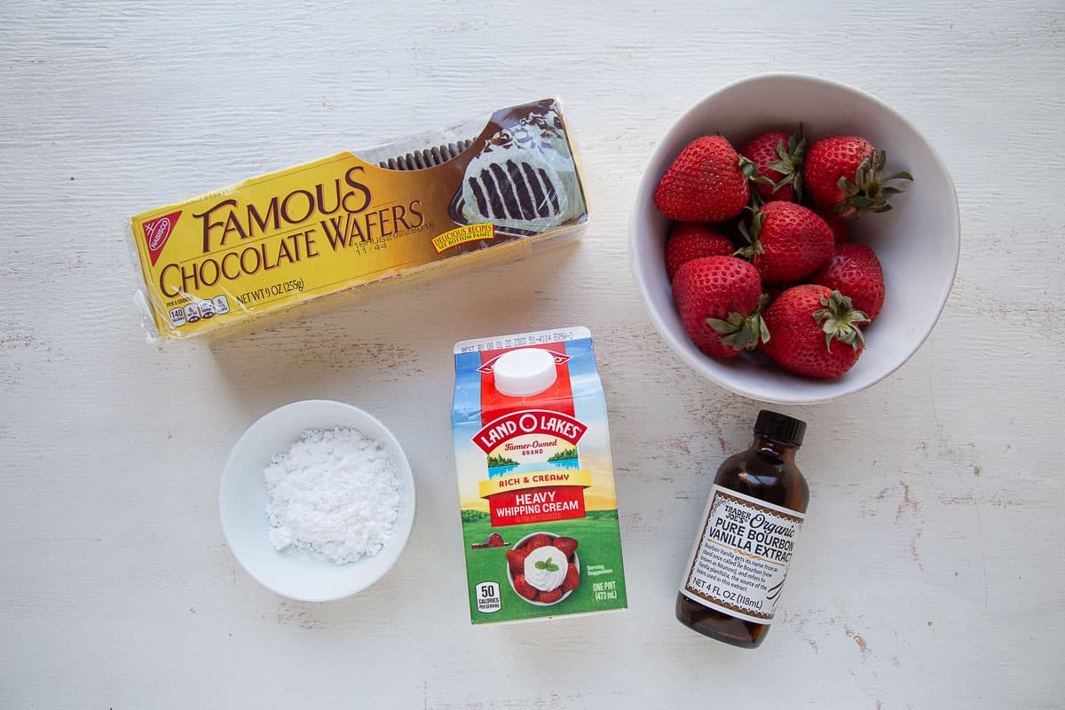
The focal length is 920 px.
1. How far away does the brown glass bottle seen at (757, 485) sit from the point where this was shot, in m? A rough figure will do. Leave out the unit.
0.45
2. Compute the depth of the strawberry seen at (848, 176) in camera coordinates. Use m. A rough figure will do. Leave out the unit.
0.40
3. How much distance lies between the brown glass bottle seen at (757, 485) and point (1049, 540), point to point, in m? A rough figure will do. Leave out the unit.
0.17
